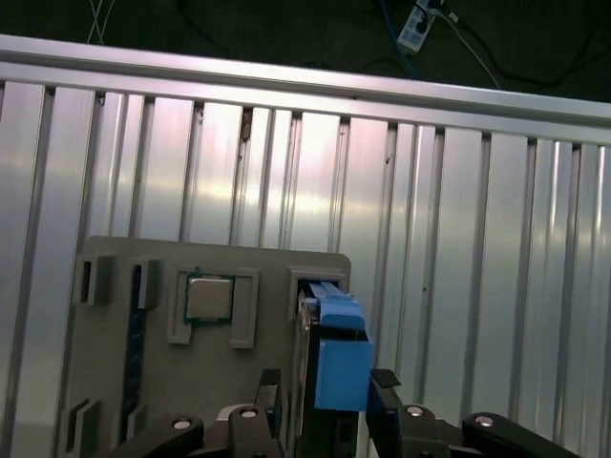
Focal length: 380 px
How much distance separates the camera from the spot at pixel 347,70?
1: 117.4cm
2: 241.2cm
3: 57.1cm
Answer: 1
camera to the spot at pixel 428,232 distance pls
1: 31.4cm
2: 44.5cm
Answer: 1
Determine whether the spot at pixel 417,250 is located at a distance greater than 60cm from the camera.
1: Yes
2: No
Answer: 2
